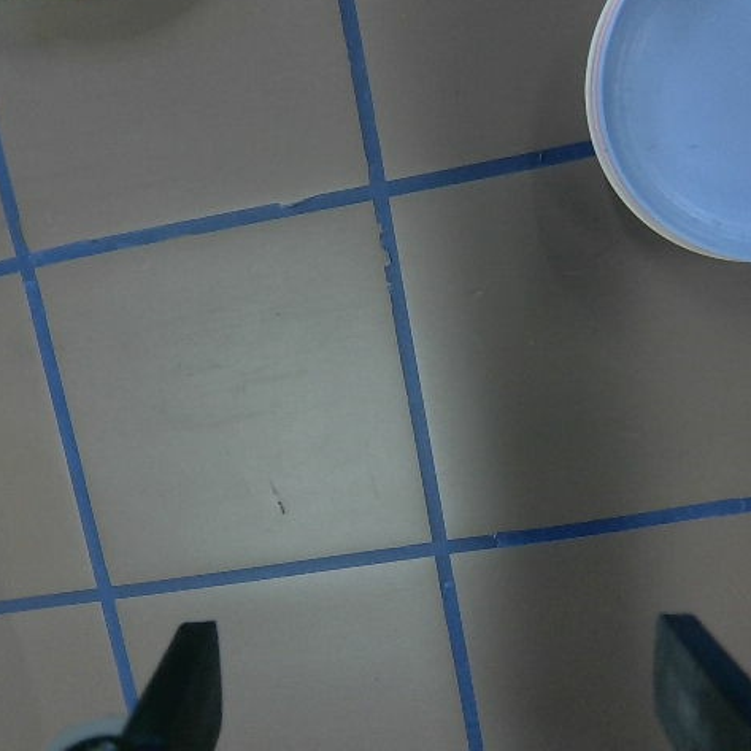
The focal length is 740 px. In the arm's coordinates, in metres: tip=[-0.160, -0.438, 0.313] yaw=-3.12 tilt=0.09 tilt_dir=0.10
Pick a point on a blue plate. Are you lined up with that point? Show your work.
Blue plate: pixel (732, 99)
Going straight down, the gripper lands at: (442, 400)
Error right in the picture ≈ 0.170 m
Error up in the picture ≈ 0.177 m
Picture right, in the arm's axes = (cos(yaw), sin(yaw)) = (cos(-3.12), sin(-3.12)) = (-1.000, -0.022)
Picture up, in the arm's axes = (-sin(yaw), cos(yaw)) = (0.022, -1.000)
Move = error right × picture right + error up × picture up = 0.170 × (-1.000, -0.022) + 0.177 × (0.022, -1.000) = (-0.166, -0.181) m
Goal = tip + move = (-0.160, -0.438) + (-0.166, -0.181) = (-0.326, -0.619) m
Distance to move = √((-0.166)² + (-0.181)²) = 0.246 m
Lined up (within 0.02 m)? 0.246 ≥ 0.02, so no
